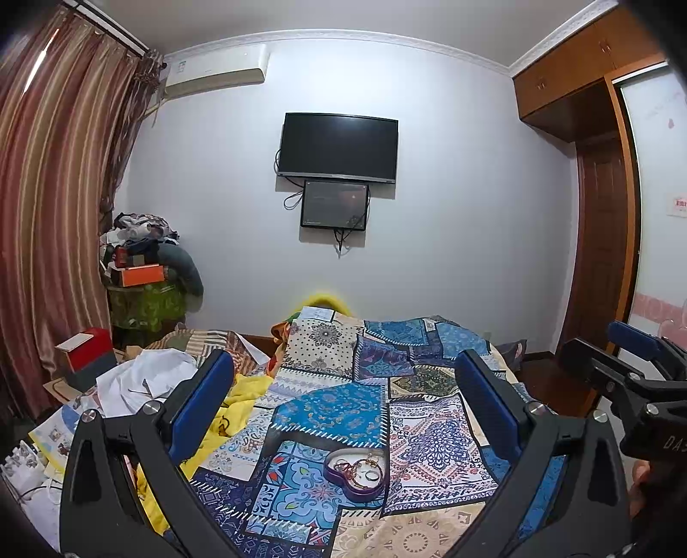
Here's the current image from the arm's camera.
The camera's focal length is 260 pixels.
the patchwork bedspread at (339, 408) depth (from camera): 51.1 centimeters.
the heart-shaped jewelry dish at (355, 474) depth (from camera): 31.2 centimeters.
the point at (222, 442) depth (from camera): 44.4 centimeters.
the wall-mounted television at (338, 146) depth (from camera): 149.7 centimeters.
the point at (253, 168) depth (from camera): 157.8 centimeters.
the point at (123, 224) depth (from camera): 131.7 centimeters.
